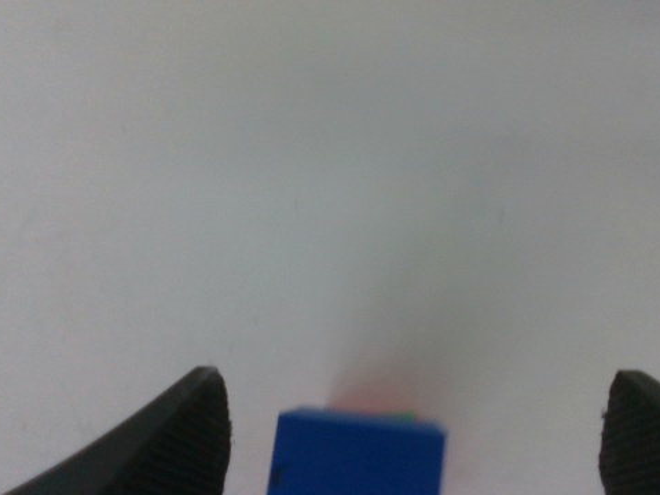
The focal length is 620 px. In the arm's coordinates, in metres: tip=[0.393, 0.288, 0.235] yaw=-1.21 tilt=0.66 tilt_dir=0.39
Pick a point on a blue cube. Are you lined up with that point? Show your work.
Blue cube: at (358, 450)
Spot straight below the gripper: (405, 432)
Gap right in the image ≈ -0.016 m
Gap up in the image ≈ -0.006 m
Image right, in the arm's axes = (cos(yaw), sin(yaw)) = (cos(-1.21), sin(-1.21)) = (0.353, -0.936)
Image up, in the arm's axes = (-sin(yaw), cos(yaw)) = (0.936, 0.353)
Move = gap right × image right + gap up × image up = -0.016 × (0.353, -0.936) + (-0.006) × (0.936, 0.353) = (-0.011, 0.013) m
New position = tip + move = (0.393, 0.288) + (-0.011, 0.013) = (0.382, 0.301) m
Distance to move = √((-0.011)² + 0.013²) = 0.017 m
Lined up (within 0.02 m)? 0.017 < 0.02, so yes
